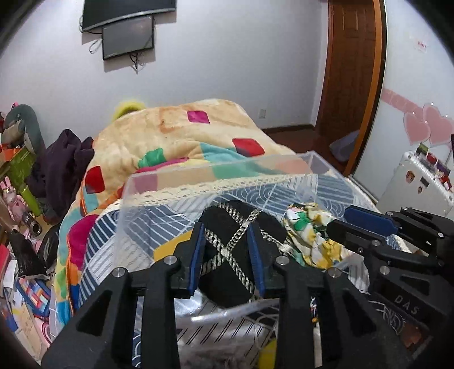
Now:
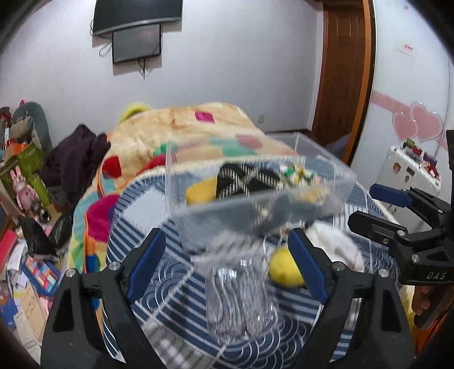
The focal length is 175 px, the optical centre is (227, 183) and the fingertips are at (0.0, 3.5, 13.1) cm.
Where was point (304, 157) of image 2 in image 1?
[316, 175]
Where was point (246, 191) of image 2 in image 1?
[235, 265]
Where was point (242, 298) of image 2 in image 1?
out of view
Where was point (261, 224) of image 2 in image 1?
[253, 304]
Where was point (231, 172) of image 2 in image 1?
[214, 238]
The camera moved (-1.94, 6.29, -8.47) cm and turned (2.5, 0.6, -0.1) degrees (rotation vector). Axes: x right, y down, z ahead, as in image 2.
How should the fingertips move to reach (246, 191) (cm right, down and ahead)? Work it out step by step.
Match in image 1: (235, 265)
Lens distortion: small
Corrected for the turn = (235, 265) rotated by (-2.5, -0.6, 0.1) degrees = (233, 274)
Shift in y = 274 − 191 = 83 px
Pixels from centre = 274 − 183 = 91 px
Depth = (focal length × move down − pixels from centre × move ahead) / shift = (175 × 6.29 − 91 × (-8.47)) / 83 = (1100.75 − (-770.77)) / 83 = 1871.52 / 83 = 22.5 cm
Right of the camera = (x − centre x) × depth / focal length = (246 − 227) × 22.5 / 175 = 2.4 cm
Down from the camera = (y − centre y) × depth / focal length = (191 − 183) × 22.5 / 175 = 1.0 cm
Offset = (right, down, depth) − fingertips = (2.4, 1.0, 22.5) − (0.0, 3.5, 13.1) = (2.4, -2.5, 9.4) cm
If I closed now, would that point be between the fingertips? no
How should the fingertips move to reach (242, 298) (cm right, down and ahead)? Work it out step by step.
Match in image 1: out of view, so can't triangulate
Depth ≈ 13.3 cm
Right of the camera ≈ 1.4 cm
Down from the camera ≈ 10.4 cm
Offset = (right, down, depth) − fingertips = (1.4, 10.4, 13.3) − (0.0, 3.5, 13.1) = (1.4, 6.9, 0.2) cm
If I closed now, would that point be between the fingertips? no
